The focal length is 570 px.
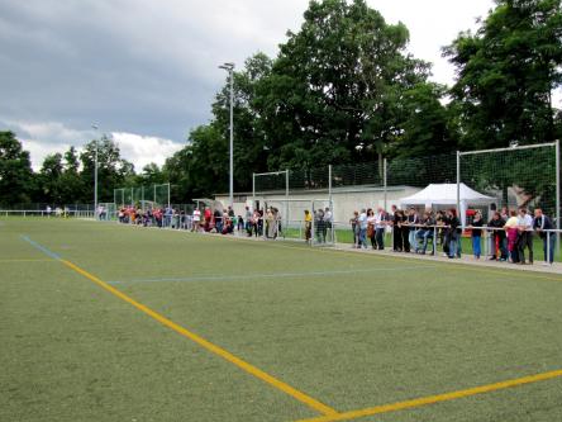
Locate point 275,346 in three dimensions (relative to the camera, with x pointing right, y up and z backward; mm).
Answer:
(-59, -1461, -6243)

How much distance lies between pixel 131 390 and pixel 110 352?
4.62ft

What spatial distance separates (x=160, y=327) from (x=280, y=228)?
2074cm

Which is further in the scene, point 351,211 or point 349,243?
point 351,211

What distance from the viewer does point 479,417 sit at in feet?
13.2

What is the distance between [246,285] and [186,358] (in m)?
5.46

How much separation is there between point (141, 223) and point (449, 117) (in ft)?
90.3

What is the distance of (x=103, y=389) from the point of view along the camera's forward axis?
478 cm

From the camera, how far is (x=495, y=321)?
754 centimetres

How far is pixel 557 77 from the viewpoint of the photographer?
3013 centimetres

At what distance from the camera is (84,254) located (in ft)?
62.0

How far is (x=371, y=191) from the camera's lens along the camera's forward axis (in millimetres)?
26084

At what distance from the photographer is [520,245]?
15.6 metres

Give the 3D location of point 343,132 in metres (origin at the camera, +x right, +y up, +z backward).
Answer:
(5.69, 7.13, -51.80)

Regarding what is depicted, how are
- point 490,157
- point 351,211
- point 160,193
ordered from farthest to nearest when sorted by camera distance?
point 160,193 > point 351,211 > point 490,157

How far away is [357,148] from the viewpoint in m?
53.4

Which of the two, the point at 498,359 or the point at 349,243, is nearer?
the point at 498,359

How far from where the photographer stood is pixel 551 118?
3020 centimetres

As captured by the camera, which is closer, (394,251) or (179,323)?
(179,323)

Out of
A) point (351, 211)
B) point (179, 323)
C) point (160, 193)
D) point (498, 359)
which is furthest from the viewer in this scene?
point (160, 193)

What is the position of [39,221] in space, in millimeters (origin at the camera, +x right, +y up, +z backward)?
(-23866, -982, -58258)

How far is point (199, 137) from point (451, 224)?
180 feet

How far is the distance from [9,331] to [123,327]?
1.30 metres
